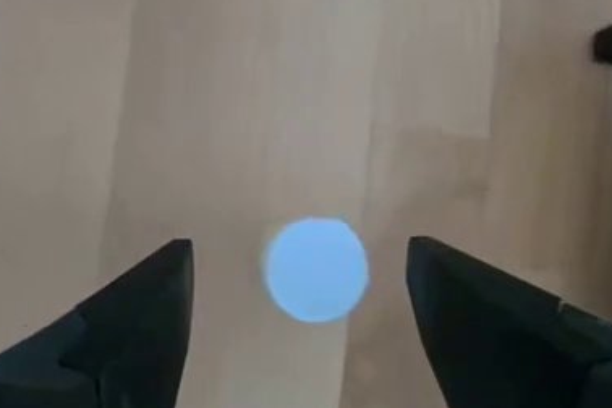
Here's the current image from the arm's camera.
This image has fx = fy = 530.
Let me know the depth of the white-capped bottle. Report lengths in metres.
0.135 metres.
Using the camera on my hand, how far up or down is the white-capped bottle from where I point? Report lengths in metres.
Down by 0.014 metres.
Sideways adjustment for the white-capped bottle? Report lengths in metres.
Right by 0.004 metres.
